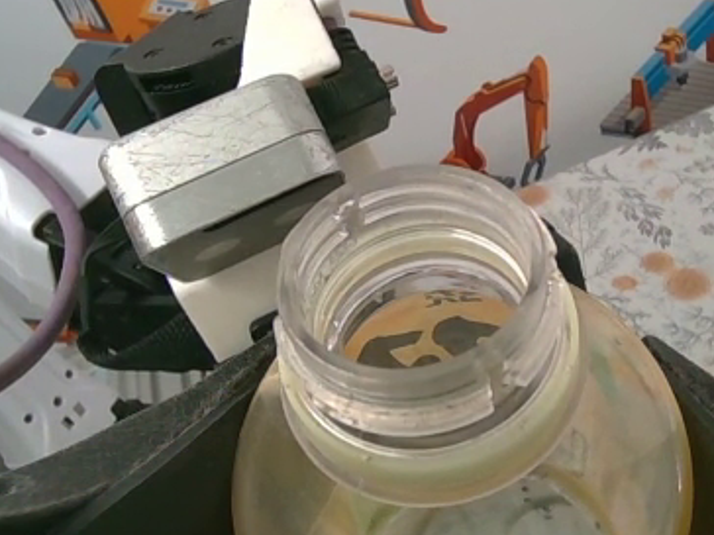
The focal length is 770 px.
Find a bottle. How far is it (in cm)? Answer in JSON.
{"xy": [463, 488], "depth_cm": 8.8}
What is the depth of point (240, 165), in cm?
14.5
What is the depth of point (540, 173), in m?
0.939
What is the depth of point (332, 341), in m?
0.099
